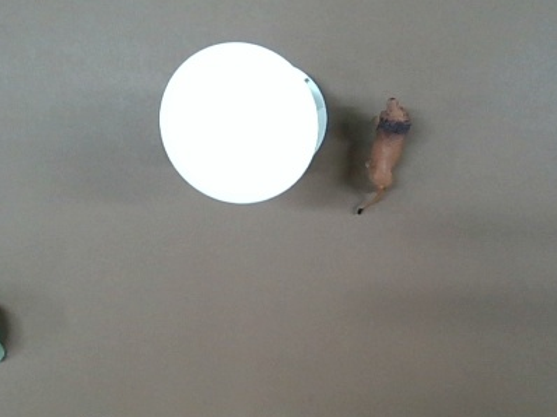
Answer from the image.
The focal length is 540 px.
Range to point (x=168, y=346)?
a: 250.1 centimetres b: 66.7 centimetres c: 129.2 centimetres d: 484.4 centimetres
b
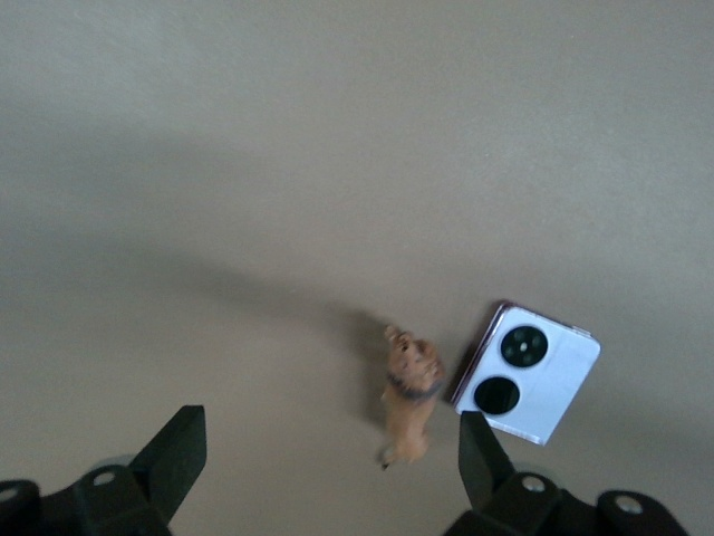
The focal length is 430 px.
Range to point (x=428, y=413)?
a: 12.5 centimetres b: 115.7 centimetres c: 55.0 centimetres d: 26.2 centimetres
d
